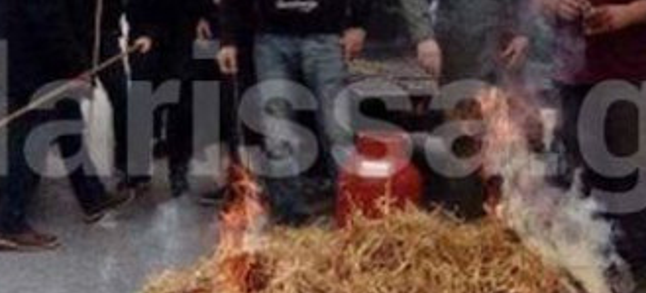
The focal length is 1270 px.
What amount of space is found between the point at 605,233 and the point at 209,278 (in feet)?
6.48

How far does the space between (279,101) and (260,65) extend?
0.18 m

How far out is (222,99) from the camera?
7.06 meters

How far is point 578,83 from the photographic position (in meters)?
5.28

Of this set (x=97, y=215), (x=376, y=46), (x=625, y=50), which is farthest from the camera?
(x=376, y=46)

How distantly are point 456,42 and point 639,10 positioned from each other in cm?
134

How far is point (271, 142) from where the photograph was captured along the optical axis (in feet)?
18.7

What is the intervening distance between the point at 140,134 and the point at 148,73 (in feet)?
1.16

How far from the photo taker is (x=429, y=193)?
210 inches

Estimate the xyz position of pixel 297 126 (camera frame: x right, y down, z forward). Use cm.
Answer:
(-12, -9, 576)

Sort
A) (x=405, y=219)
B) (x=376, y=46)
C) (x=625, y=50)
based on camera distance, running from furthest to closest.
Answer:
(x=376, y=46) → (x=625, y=50) → (x=405, y=219)

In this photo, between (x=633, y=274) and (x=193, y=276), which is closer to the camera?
(x=193, y=276)

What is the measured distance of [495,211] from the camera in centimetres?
406

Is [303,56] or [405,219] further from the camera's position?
[303,56]

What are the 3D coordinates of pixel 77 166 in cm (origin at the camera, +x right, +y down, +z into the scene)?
(-125, 10, 641)

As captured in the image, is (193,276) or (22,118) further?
(22,118)

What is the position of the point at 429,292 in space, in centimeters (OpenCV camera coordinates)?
(29, 40, 353)

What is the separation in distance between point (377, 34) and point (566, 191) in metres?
2.86

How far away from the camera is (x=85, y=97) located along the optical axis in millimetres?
6387

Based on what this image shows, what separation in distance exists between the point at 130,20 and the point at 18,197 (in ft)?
4.64

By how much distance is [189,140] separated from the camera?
7031 mm

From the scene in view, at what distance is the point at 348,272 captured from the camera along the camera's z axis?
143 inches

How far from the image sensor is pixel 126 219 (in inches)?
258
